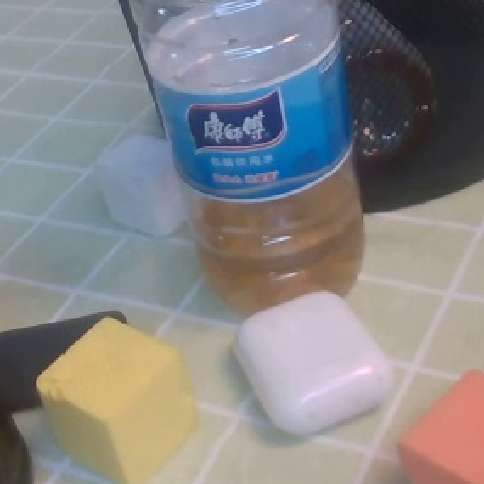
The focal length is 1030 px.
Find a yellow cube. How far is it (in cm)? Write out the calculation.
Location: (116, 396)
Edges: (72, 348), (172, 454)
Size in pixels = sqrt((172 - 72)^2 + (454 - 348)^2) = 146 px
Real size ≈ 5.6 cm
Distance from the camera = focal length * real size / size in pixels = 1030 * 5.6 / 146 = 39.5 cm
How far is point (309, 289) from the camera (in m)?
0.420
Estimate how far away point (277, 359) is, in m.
0.395
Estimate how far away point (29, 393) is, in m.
0.411
